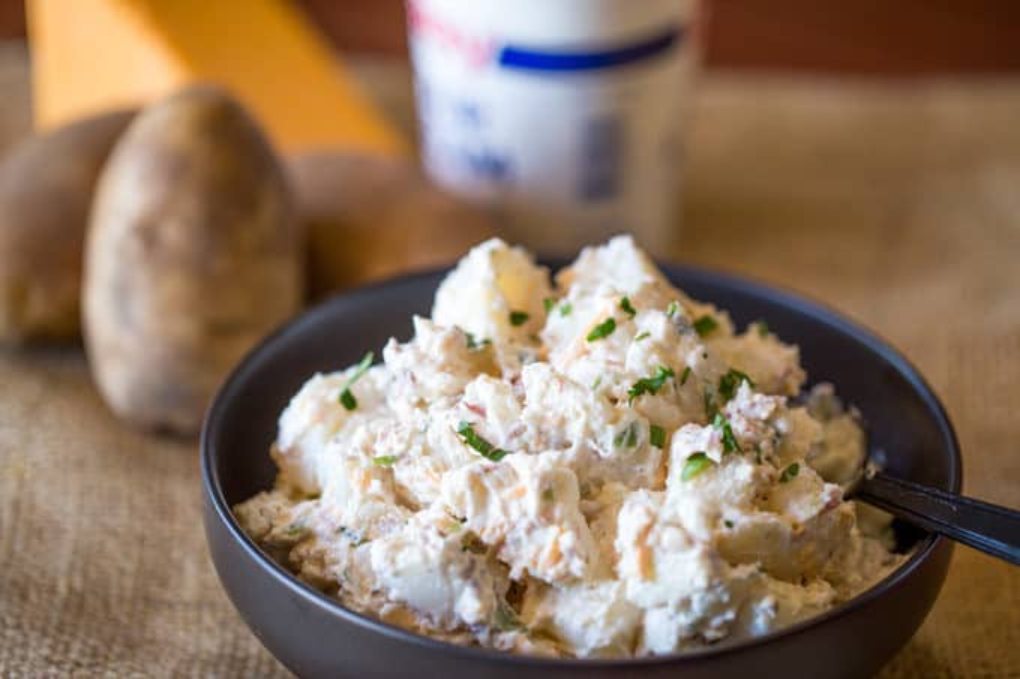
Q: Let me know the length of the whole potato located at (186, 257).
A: ~3.7 inches
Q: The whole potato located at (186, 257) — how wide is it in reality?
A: ~2.3 inches
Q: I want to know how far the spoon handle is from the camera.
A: ~16.2 inches
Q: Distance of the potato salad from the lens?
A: ~15.8 inches
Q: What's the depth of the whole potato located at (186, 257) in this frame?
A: ~21.0 inches
